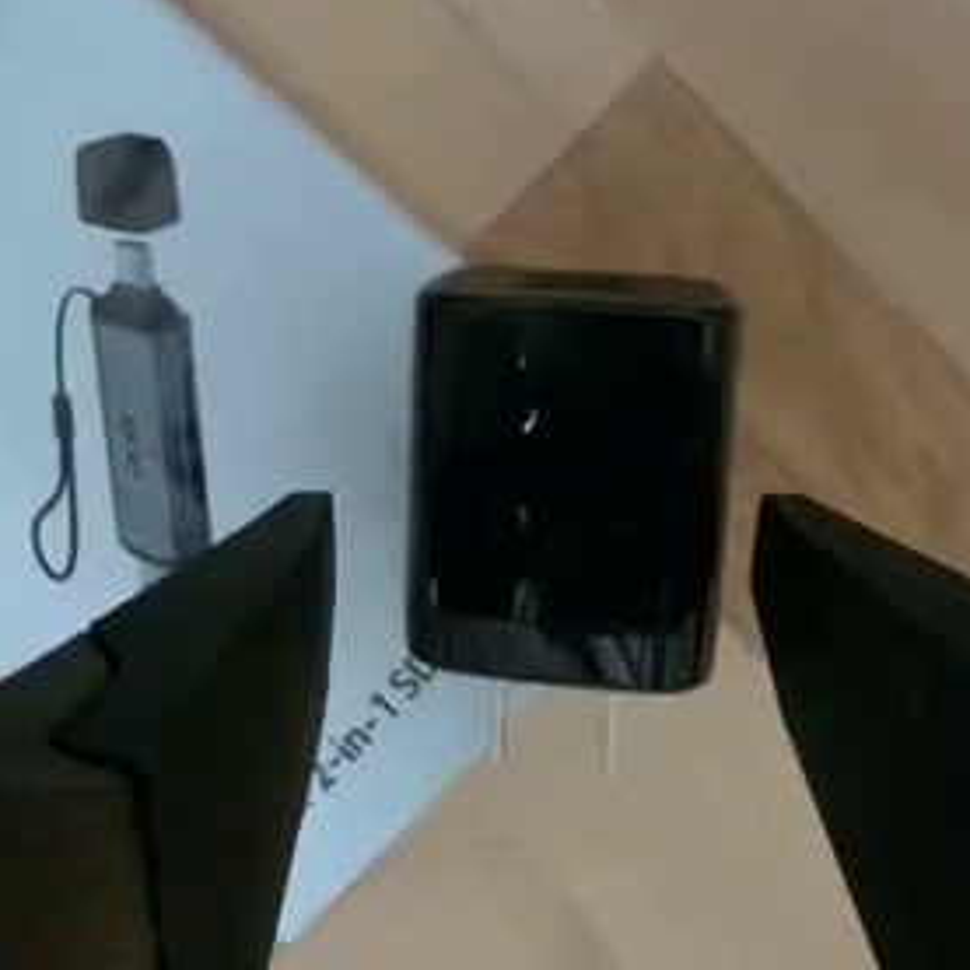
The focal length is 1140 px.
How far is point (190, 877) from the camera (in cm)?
6.7
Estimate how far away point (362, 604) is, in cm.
14.4
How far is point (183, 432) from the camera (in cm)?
14.5
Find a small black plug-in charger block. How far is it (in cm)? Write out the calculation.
Location: (576, 485)
Endpoints: (412, 469), (727, 489)
Size in pixels = √((727 − 412)² + (489 − 469)²) = 316 px
Actual size ≈ 3.0 cm
Distance from the camera = focal length × actual size ÷ size in pixels = 1140 × 3.0 ÷ 316 = 10.8 cm
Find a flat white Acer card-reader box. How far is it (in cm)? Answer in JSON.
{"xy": [141, 376], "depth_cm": 14.5}
